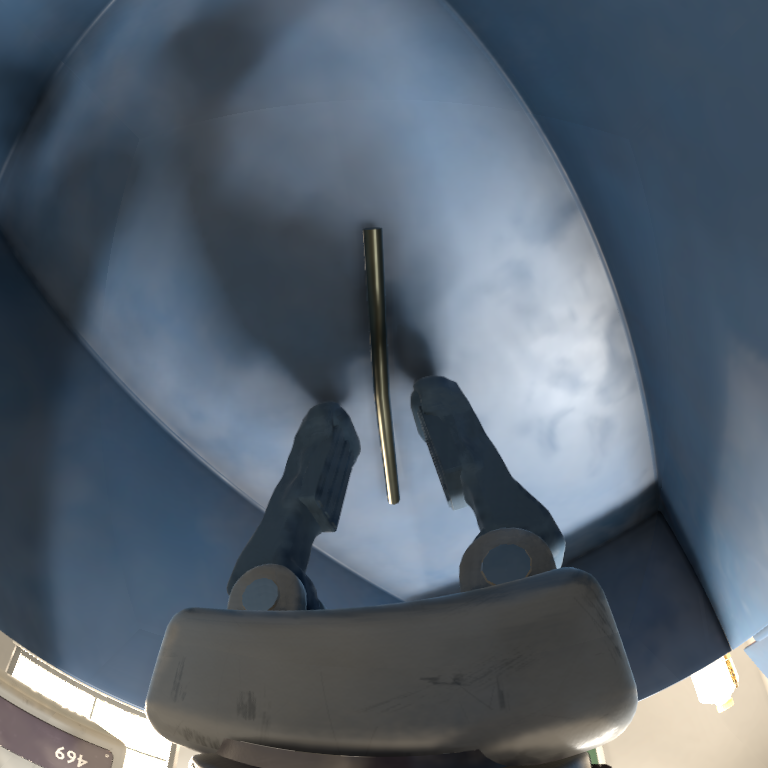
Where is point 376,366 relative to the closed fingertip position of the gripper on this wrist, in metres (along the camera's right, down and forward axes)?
(-0.003, -0.017, 0.003)

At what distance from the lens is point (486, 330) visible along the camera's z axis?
0.412ft

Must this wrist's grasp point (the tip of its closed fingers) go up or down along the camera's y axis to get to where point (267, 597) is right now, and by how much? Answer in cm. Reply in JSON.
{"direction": "down", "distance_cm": 3.3}

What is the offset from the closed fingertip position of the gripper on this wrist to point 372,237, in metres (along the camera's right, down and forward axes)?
(-0.004, -0.055, -0.020)

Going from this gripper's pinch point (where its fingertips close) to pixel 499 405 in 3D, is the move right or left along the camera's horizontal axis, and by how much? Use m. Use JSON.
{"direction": "right", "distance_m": 0.047}

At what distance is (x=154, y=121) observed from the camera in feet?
0.270

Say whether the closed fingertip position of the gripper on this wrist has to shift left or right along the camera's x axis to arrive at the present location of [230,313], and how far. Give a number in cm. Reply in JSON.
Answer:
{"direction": "left", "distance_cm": 5.5}

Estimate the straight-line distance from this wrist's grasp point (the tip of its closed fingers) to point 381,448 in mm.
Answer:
29

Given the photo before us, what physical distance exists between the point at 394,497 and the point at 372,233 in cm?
11.4

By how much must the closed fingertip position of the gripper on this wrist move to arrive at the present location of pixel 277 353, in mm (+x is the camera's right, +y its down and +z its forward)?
(-39, -23, 7)

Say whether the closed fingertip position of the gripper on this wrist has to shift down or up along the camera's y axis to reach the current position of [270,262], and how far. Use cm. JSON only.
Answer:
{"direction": "up", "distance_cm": 5.2}

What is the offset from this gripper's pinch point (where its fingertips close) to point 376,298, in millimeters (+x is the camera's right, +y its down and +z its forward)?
(-2, -38, -10)

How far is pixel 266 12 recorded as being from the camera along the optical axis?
6.6cm

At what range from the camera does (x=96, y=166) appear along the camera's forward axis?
87mm

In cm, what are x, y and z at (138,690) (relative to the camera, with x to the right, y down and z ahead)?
(-8.2, 10.2, 6.9)

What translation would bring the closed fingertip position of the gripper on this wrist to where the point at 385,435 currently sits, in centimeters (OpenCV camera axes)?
(0.1, 0.9, 1.9)

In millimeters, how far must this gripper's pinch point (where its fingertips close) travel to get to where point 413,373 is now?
22

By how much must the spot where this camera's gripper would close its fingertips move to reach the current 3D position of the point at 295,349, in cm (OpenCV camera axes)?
(-3.2, -2.4, 0.7)
